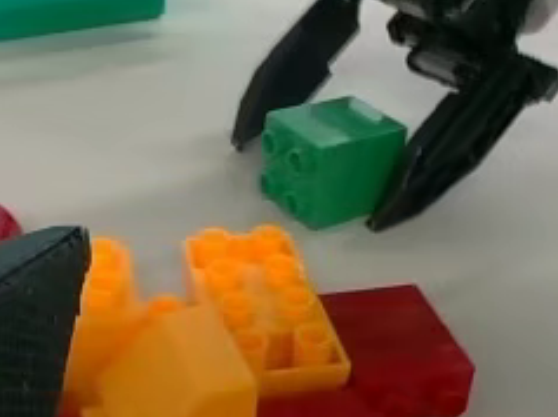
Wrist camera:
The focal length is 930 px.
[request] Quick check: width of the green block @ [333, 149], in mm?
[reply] Looks like 47 mm.
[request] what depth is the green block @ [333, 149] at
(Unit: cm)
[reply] Close to 31.3 cm.
